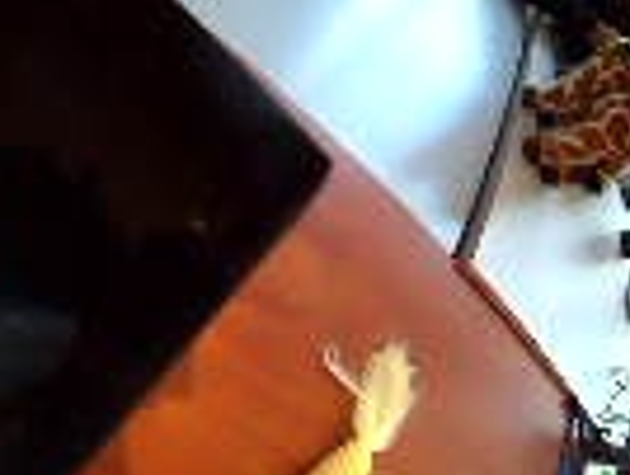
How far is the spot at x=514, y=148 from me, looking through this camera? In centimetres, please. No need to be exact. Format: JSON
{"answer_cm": 51}
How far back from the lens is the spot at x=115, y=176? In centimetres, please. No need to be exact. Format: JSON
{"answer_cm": 20}
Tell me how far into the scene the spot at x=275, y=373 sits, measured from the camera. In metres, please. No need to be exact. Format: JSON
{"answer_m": 0.29}
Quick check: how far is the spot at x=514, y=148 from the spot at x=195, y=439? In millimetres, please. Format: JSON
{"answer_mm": 566}
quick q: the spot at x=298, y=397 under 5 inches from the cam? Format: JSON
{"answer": false}
